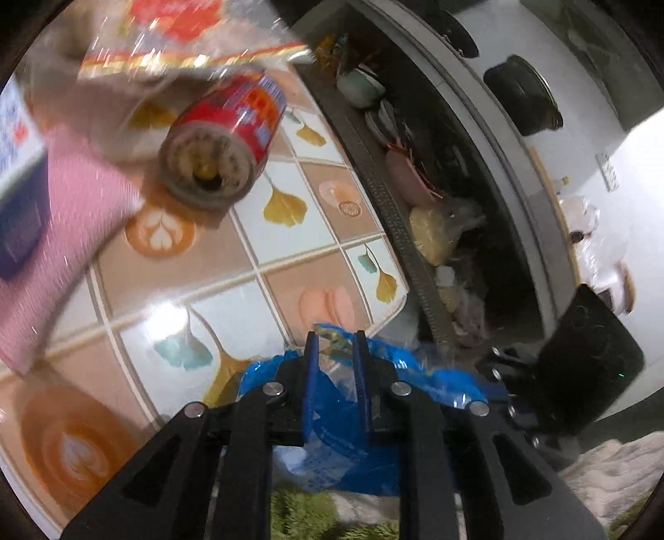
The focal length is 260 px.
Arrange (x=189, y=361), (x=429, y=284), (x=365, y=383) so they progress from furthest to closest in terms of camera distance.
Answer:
(x=429, y=284)
(x=189, y=361)
(x=365, y=383)

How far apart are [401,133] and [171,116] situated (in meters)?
0.74

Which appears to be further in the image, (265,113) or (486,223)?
(486,223)

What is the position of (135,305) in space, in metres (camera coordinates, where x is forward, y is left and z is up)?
(0.093, 0.092, -0.012)

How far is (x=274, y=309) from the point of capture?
152mm

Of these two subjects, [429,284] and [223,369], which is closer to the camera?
[223,369]

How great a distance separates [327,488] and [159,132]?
22.8cm

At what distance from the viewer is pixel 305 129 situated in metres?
0.26

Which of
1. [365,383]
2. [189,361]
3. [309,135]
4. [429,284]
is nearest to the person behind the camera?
[365,383]

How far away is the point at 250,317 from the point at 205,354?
0.03 m

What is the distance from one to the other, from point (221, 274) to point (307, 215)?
3.93 inches

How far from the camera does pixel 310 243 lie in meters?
0.20

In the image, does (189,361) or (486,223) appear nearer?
(189,361)

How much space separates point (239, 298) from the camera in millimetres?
137

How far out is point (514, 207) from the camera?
18.88 inches

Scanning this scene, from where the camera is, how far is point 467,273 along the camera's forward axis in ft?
2.54

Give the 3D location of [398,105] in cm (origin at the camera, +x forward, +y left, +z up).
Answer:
(93.7, -30.2, 78.8)

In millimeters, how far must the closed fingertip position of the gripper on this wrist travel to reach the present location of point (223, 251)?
82

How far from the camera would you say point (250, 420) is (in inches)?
2.45

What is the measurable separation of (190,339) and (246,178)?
0.291 ft

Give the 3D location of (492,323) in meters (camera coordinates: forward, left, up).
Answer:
(0.760, -0.563, -0.153)

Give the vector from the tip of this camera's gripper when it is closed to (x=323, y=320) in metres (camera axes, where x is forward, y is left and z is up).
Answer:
(0.049, 0.006, 0.006)

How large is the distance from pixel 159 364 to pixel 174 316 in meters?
0.03

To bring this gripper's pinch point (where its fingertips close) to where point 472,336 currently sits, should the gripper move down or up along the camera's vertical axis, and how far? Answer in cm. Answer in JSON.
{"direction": "down", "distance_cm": 15.1}

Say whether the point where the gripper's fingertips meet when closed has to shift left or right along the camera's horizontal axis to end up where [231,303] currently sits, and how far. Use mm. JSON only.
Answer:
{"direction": "left", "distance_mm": 55}

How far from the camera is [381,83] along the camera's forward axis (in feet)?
2.37

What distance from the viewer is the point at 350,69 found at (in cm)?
75.8
